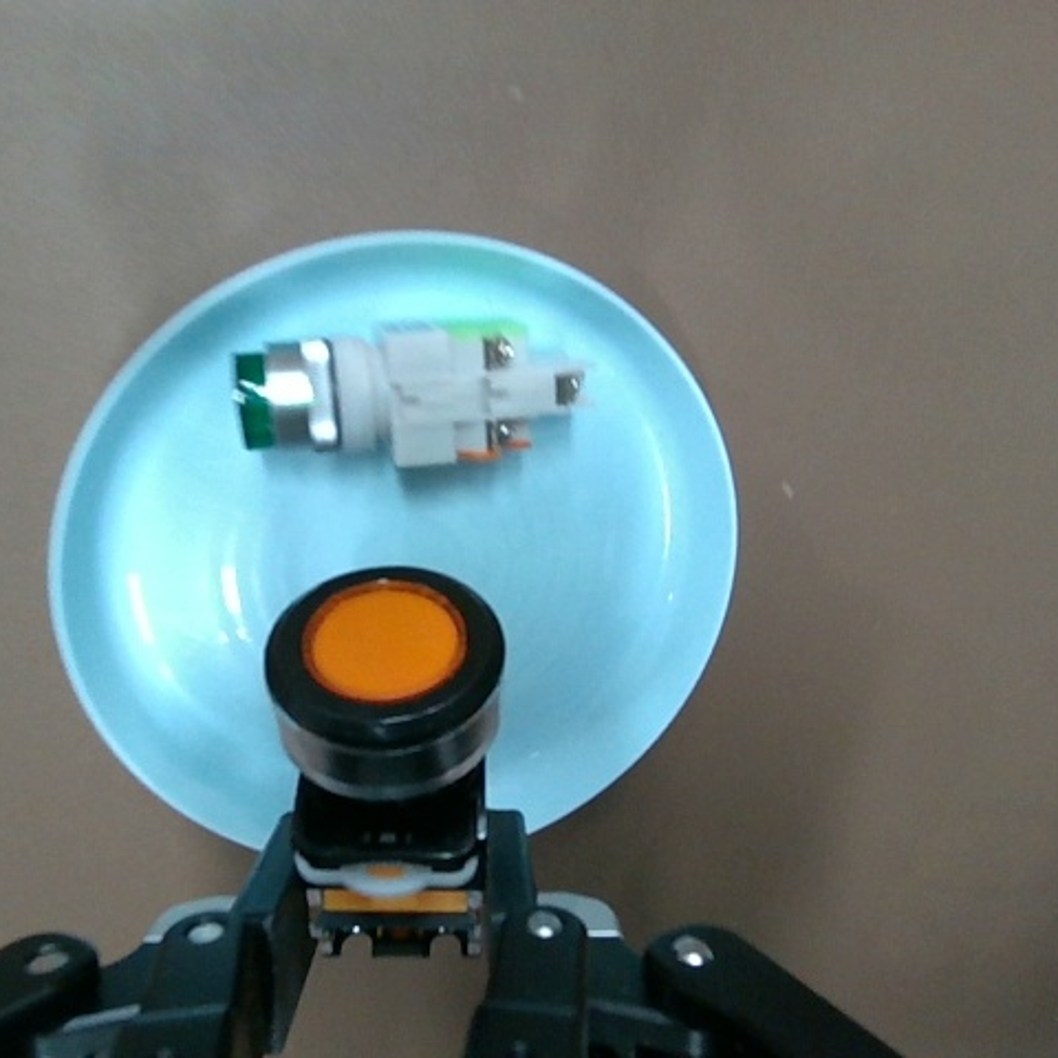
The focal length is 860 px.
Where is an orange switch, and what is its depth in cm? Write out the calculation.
Location: (384, 686)
Edge pixels: (305, 642), (466, 642)
Span in the image = 466 - 305 = 161 px
Actual span ≈ 2.4 cm
Depth = focal length × actual span / span in the image = 860 × 2.4 / 161 = 12.8 cm
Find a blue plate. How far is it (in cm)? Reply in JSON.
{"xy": [668, 640], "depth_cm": 26.2}
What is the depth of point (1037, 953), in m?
0.375
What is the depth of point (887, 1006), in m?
0.367
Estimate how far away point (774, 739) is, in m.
0.300
